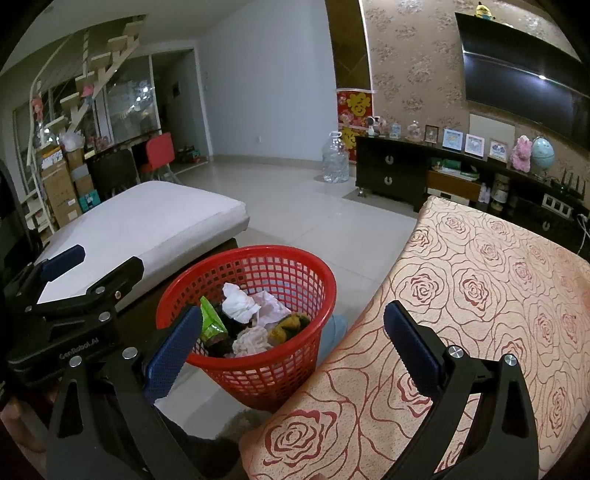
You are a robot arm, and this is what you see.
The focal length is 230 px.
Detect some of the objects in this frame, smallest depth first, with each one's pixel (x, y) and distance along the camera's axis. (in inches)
green plastic packet: [214, 331], 9.5 in
white crumpled cloth: [253, 340], 9.9 in
red plastic laundry basket: [298, 278], 12.6 in
framed photo: [474, 144], 35.9 in
framed photo: [452, 139], 39.4 in
framed photo: [431, 132], 42.5 in
large clear water bottle: [335, 165], 72.0 in
red chair: [160, 150], 75.1 in

